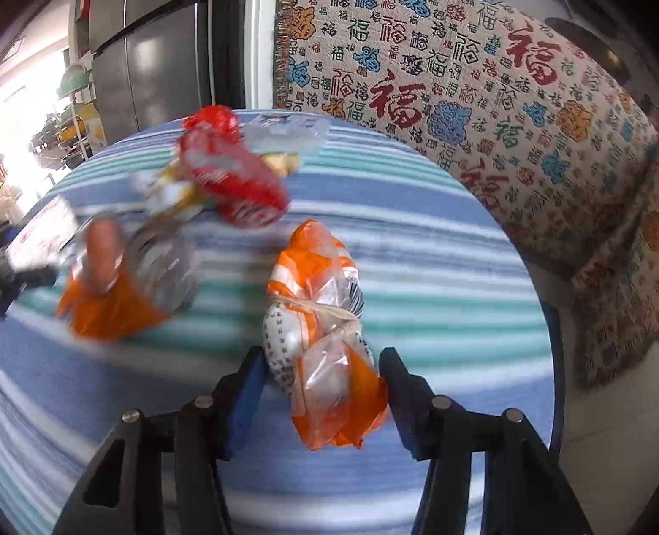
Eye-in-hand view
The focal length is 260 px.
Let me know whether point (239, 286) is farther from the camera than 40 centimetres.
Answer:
No
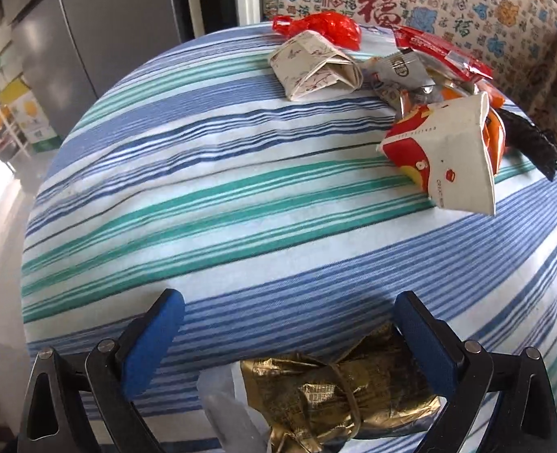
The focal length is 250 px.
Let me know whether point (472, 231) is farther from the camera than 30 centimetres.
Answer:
No
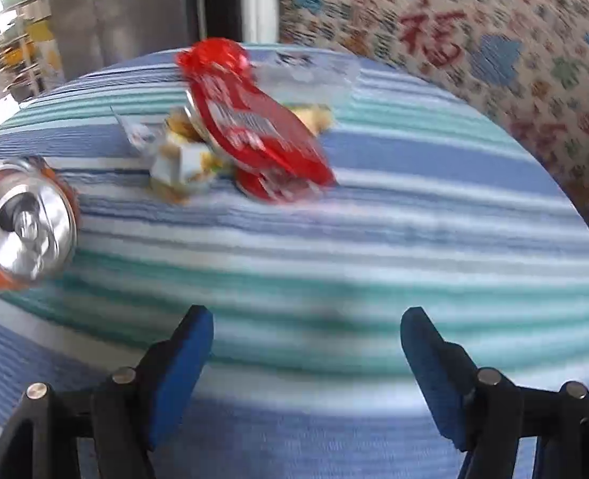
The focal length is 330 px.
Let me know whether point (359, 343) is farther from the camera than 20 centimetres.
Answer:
No
